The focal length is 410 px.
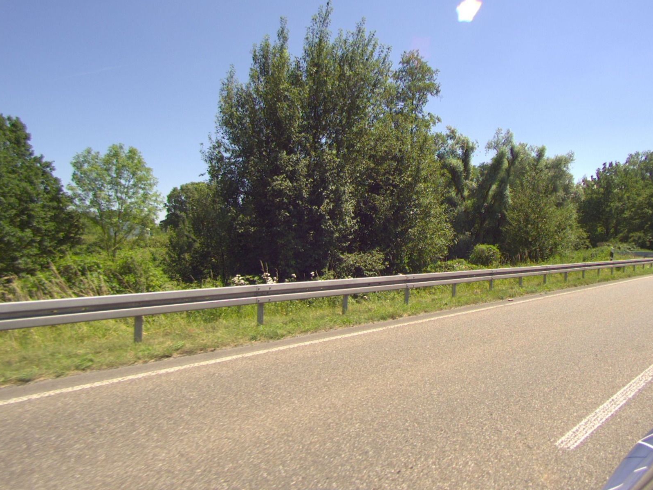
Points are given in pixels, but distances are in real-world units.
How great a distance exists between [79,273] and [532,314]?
958 cm

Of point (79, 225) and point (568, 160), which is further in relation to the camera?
point (568, 160)

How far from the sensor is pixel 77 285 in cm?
854

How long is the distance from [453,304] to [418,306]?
1127 mm

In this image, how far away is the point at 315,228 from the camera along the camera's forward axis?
12.1 meters

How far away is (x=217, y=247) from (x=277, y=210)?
13.0 feet

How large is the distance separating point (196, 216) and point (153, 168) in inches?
713

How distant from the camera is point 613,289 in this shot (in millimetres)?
13333

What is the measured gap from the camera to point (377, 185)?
14.7 meters

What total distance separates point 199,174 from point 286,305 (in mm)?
6116

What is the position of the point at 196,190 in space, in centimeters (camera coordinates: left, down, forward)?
(450, -182, 1405)

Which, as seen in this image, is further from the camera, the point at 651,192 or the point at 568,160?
the point at 651,192

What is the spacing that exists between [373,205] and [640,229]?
69732 mm

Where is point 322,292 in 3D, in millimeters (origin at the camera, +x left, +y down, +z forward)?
(72, 868, 7745)

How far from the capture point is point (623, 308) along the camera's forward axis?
936 centimetres

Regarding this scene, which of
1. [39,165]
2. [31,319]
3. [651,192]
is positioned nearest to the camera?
[31,319]

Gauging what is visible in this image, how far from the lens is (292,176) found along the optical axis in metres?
11.8

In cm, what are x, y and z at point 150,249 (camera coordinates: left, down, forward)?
(400, 10, 921)

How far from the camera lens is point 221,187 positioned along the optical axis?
40.5 ft

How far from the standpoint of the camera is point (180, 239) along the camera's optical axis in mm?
16019

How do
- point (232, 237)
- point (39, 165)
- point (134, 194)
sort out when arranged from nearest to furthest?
1. point (232, 237)
2. point (39, 165)
3. point (134, 194)

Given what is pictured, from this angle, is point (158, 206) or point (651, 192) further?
point (651, 192)

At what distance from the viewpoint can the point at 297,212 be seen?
37.4ft
